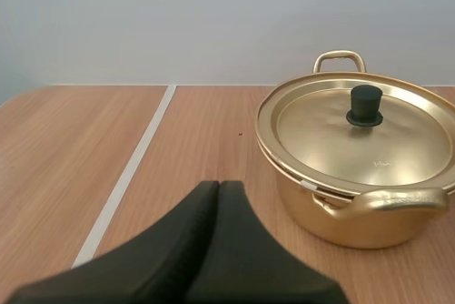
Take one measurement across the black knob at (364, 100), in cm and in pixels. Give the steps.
Physical size ≈ 3.2 cm
Opposite edges: (364, 85), (364, 126)
Size in pixels = 126 − 85 = 41 px
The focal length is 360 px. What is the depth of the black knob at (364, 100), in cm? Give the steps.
Depth = focal length × physical size / size in pixels = 360 × 3.2 / 41 = 28.1 cm
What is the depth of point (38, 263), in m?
0.256
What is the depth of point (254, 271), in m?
0.063
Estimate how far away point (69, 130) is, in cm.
40.9
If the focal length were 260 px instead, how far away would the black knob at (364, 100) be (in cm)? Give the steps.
Depth = focal length × physical size / size in pixels = 260 × 3.2 / 41 = 20.3 cm
